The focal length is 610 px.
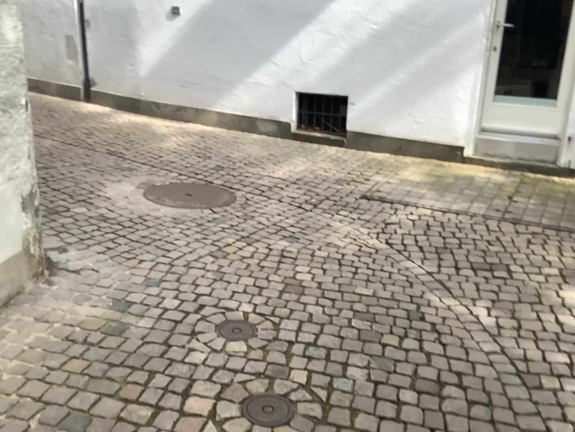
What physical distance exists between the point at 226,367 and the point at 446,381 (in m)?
0.93

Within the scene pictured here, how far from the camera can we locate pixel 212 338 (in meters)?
2.73

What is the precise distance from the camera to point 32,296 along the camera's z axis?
2978mm

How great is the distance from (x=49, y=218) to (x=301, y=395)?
2.44 m

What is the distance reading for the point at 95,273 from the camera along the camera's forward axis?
10.8 ft

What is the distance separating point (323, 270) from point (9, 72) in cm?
196

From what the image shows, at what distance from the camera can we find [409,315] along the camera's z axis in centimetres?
312

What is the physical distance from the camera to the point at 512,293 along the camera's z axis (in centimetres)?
343

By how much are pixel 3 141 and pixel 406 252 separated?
2.47 m

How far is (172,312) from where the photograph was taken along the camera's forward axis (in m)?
2.93

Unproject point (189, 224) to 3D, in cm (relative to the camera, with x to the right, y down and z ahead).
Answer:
(-68, 6, 421)

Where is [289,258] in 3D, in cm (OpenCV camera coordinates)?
(1, 26, 375)

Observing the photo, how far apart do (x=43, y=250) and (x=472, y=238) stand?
110 inches

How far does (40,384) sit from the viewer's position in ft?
7.59

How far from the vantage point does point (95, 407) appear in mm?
2203

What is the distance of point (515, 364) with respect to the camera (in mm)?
2701

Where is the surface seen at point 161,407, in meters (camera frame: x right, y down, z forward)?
(-0.47, 0.71, 2.23)
